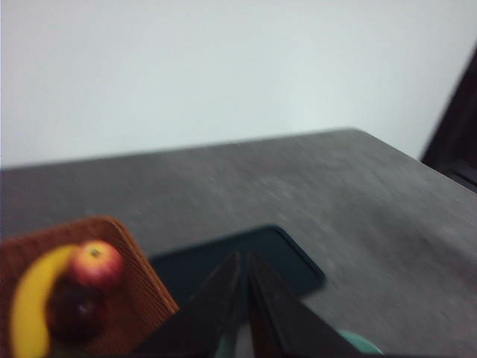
Prompt: What's the approach distance from the fingertips to the banana at (x=28, y=330)? In mm, please.
Response: 183 mm

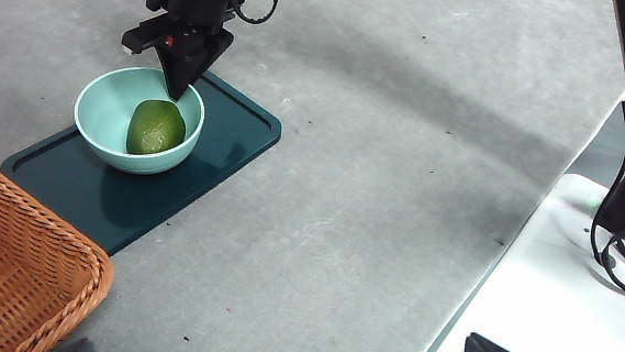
Prompt: What's the approach distance from the fingertips to the basket at (x=35, y=275)? In mm, please.
Response: 281 mm

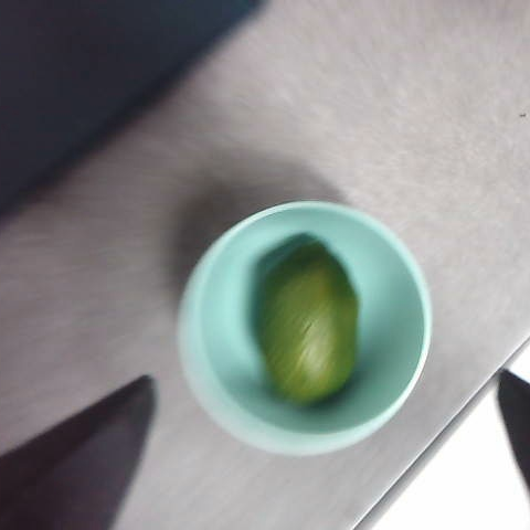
Prompt: What's the approach distance from the fingertips to the avocado at (x=308, y=303)? In mm, please.
Response: 129 mm

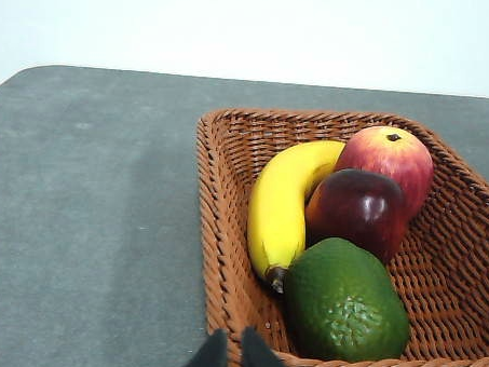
Prompt: What's the approach distance from the fingertips to the banana at (x=275, y=229)? In mm, please.
Response: 175 mm

